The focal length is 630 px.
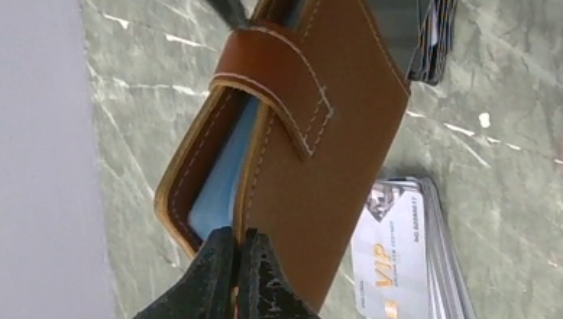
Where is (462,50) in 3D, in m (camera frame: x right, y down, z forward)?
(0.086, -0.052, 0.298)

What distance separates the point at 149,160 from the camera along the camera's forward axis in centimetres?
58.1

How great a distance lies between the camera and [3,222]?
0.634m

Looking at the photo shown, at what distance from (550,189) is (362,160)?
0.400ft

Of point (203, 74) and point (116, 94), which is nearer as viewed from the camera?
point (203, 74)

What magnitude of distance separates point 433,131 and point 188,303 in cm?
24.9

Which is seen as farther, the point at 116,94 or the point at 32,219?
the point at 32,219

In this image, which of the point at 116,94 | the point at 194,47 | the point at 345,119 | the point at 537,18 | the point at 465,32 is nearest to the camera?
the point at 345,119

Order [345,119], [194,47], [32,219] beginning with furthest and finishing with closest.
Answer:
1. [32,219]
2. [194,47]
3. [345,119]

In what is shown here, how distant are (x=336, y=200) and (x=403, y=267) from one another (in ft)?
0.532

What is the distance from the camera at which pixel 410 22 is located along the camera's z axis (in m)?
0.297

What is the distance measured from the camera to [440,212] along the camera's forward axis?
1.079 feet

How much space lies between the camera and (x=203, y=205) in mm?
145

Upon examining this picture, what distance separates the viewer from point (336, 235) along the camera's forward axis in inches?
7.63

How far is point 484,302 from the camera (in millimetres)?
326

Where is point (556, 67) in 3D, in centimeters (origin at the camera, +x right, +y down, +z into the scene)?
(11.6, -3.9, 26.5)

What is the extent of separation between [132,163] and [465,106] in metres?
0.388

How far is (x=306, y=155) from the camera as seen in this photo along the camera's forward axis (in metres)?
0.173

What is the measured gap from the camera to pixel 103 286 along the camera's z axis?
2.435 ft

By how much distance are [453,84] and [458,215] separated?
0.223 feet

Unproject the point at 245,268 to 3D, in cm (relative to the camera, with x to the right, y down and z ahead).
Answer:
(-0.7, 2.0, 11.3)

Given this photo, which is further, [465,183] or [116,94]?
[116,94]

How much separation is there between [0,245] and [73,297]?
11.6 centimetres
